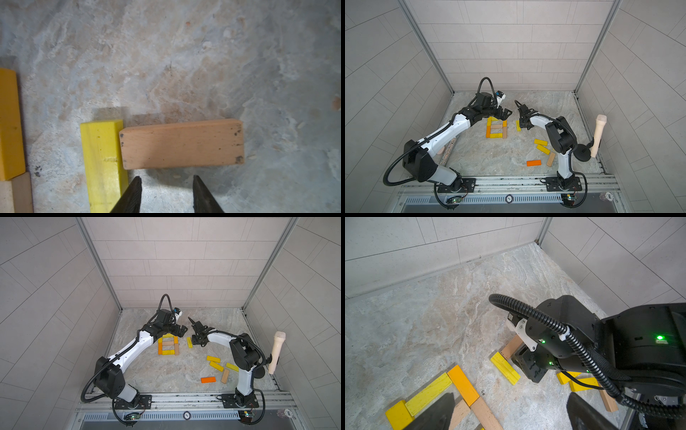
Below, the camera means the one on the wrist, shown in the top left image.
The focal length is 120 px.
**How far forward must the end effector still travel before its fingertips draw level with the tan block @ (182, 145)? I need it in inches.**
Roughly 0.3 in

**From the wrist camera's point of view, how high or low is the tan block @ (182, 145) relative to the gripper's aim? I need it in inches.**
Up by 1.1 in

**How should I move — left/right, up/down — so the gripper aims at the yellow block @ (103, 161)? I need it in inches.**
Left by 2.0 in / up by 0.5 in

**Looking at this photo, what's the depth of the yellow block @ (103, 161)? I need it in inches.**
Roughly 3.8 in

